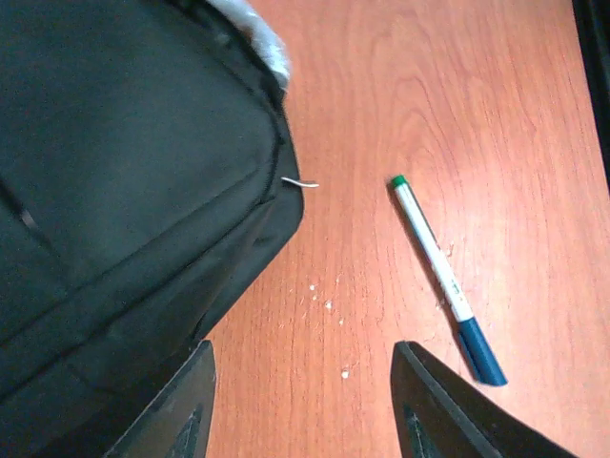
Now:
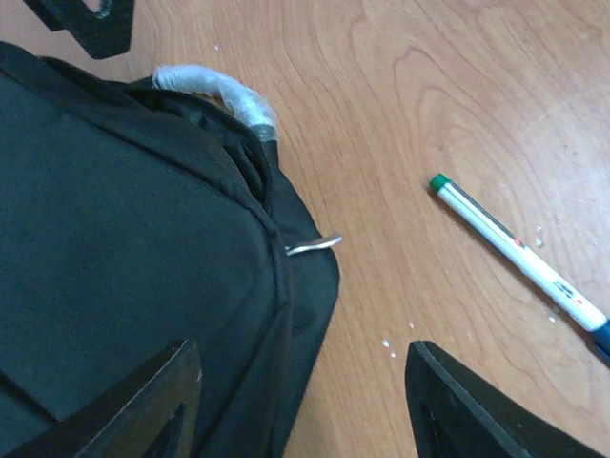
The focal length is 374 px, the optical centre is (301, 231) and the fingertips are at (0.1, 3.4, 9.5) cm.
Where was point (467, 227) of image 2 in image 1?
[406, 223]
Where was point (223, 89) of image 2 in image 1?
[258, 29]
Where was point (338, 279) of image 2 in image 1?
[300, 219]
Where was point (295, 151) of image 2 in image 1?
[297, 109]
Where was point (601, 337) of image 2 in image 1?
[465, 327]
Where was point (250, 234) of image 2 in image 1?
[264, 132]
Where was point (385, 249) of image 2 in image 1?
[339, 215]
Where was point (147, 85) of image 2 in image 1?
out of view
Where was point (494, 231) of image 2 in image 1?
[424, 231]
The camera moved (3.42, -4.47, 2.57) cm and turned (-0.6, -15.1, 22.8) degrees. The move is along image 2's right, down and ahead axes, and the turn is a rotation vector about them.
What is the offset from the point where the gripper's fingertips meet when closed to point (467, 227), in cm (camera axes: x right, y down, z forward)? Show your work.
Same point in image 1: (406, 223)
Lens distortion: small
Corrected for the turn = (406, 223) rotated by (0.6, 15.1, -22.8) degrees = (507, 152)
Shift in y = 152 - 227 = -75 px
Pixels from centre = 152 - 231 = -79 px
Depth = (focal length · move down - pixels from centre · move ahead) / shift = (374 · (-4.47) - (-79) · 2.57) / (-75) = (-1671.78 - (-203.03)) / (-75) = -1468.75 / (-75) = 19.6 cm
Right of the camera = (x - centre x) · depth / focal length = (467 - 301) · 19.6 / 374 = 8.7 cm
Down from the camera = (y - centre y) · depth / focal length = (227 - 231) · 19.6 / 374 = -0.2 cm
Offset = (right, down, depth) - fingertips = (8.7, -0.2, 19.6) - (0.1, 3.4, 9.5) = (8.6, -3.6, 10.1) cm
Between the fingers? no
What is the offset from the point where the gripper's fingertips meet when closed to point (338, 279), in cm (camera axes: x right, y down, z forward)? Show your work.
Same point in image 1: (300, 219)
Lens distortion: small
Corrected for the turn = (300, 219) rotated by (0.6, 15.1, -22.8) degrees = (393, 196)
Shift in y = 196 - 279 = -83 px
Pixels from centre = 196 - 231 = -35 px
Depth = (focal length · move down - pixels from centre · move ahead) / shift = (374 · (-4.47) - (-35) · 2.57) / (-83) = (-1671.78 - (-89.95)) / (-83) = -1581.83 / (-83) = 19.1 cm
Right of the camera = (x - centre x) · depth / focal length = (338 - 301) · 19.1 / 374 = 1.9 cm
Down from the camera = (y - centre y) · depth / focal length = (279 - 231) · 19.1 / 374 = 2.5 cm
Offset = (right, down, depth) - fingertips = (1.9, 2.5, 19.1) - (0.1, 3.4, 9.5) = (1.8, -0.9, 9.6) cm
Between the fingers? no
